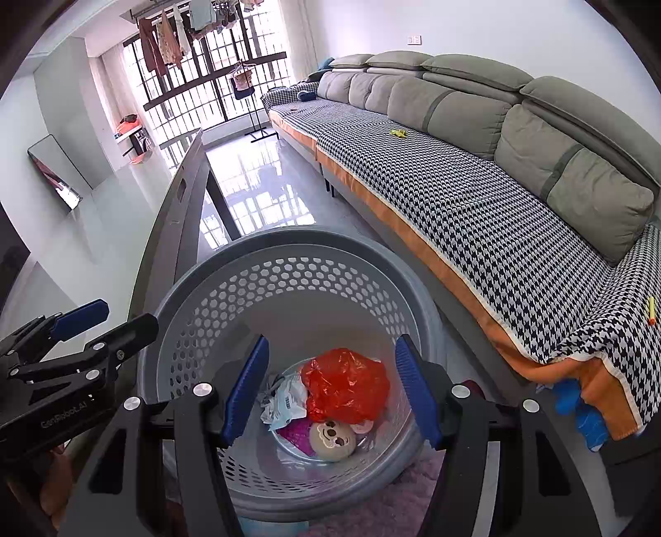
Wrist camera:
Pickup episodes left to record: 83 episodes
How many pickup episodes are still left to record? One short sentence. There are 83 episodes left to record.
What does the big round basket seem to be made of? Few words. Moulded plastic
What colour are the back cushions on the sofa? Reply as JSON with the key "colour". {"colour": "grey"}
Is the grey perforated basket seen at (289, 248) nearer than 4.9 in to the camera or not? no
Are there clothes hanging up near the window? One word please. Yes
